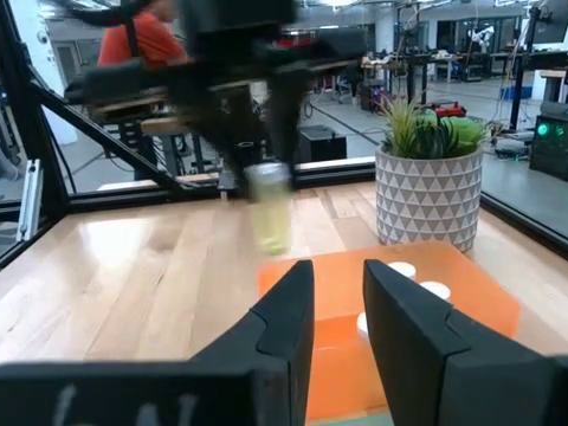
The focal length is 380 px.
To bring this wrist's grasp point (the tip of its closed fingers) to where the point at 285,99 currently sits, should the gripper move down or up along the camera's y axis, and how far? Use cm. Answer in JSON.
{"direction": "up", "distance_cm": 9.1}

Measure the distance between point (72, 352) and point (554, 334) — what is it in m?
0.442

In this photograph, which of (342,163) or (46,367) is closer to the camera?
(46,367)

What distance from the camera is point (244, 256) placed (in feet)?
1.718

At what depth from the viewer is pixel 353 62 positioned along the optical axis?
0.858 feet

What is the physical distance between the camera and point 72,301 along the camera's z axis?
1.516 feet

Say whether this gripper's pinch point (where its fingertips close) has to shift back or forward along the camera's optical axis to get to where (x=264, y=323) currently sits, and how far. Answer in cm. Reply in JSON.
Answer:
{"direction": "back", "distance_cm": 4.0}

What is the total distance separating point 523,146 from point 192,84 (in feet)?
13.834

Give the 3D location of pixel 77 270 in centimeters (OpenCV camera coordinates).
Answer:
(-27.5, 7.7, 53.2)

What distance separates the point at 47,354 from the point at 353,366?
0.295 m

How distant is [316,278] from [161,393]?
1.111 ft

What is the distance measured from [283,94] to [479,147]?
30.3cm

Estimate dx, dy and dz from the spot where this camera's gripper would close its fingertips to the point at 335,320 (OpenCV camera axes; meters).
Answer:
(0.033, 0.086, 0.267)

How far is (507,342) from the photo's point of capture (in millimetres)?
61

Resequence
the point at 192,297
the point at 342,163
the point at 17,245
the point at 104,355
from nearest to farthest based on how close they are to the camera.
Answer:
the point at 104,355, the point at 192,297, the point at 17,245, the point at 342,163

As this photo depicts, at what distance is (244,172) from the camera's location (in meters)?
0.256

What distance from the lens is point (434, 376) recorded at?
0.064 metres

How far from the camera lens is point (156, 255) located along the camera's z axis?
1.819 feet

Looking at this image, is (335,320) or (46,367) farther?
(335,320)

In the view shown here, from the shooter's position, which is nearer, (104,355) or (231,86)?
(231,86)

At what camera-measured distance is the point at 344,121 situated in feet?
13.073

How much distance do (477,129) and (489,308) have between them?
0.245 metres

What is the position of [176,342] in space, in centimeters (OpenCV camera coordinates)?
(-10.1, 12.3, 37.3)

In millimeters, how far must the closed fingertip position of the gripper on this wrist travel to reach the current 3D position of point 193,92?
168

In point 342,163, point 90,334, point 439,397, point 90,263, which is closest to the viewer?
point 439,397

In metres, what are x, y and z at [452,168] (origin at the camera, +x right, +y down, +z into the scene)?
(0.191, -0.050, 0.423)

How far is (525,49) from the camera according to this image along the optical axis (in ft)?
10.326
